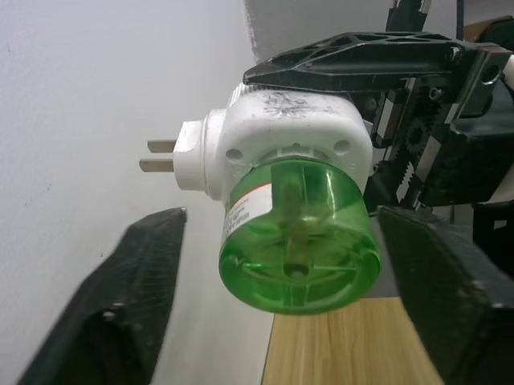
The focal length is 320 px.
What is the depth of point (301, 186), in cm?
8.4
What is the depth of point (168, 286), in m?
0.08
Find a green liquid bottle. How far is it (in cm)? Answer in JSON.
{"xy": [299, 254], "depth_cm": 8.5}
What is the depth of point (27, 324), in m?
0.16
